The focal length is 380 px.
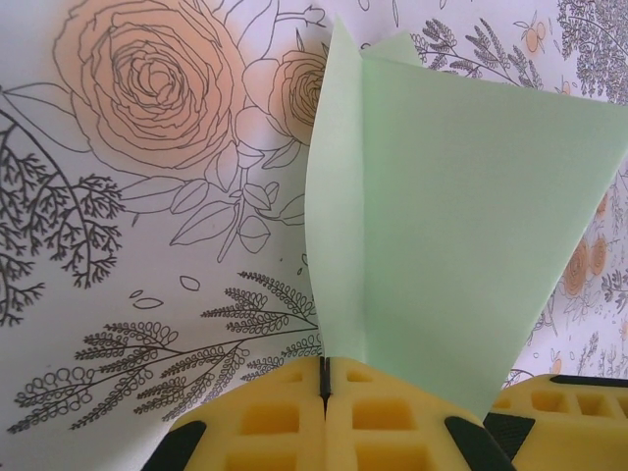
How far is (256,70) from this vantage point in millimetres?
98

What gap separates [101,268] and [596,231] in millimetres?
297

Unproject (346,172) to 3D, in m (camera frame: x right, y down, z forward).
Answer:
(0.008, -0.018, 0.109)

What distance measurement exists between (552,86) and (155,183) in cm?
20.9

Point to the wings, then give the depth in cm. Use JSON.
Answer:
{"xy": [442, 216], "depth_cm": 10.2}

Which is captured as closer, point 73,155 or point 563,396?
point 73,155

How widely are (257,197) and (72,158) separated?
0.042 m

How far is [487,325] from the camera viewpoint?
100mm

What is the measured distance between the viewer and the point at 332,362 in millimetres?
86

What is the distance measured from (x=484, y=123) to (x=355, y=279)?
5.4 centimetres

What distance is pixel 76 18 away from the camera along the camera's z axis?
7.4 centimetres

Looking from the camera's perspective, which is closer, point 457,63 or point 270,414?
point 270,414

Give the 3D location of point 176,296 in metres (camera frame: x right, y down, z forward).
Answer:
(-0.034, 0.014, 0.090)

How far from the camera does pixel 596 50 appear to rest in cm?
23.2

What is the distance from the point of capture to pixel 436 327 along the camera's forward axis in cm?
10.7

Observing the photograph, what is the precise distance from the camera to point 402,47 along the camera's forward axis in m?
0.127

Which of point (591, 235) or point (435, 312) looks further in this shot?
point (591, 235)

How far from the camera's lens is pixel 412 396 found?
0.230 feet
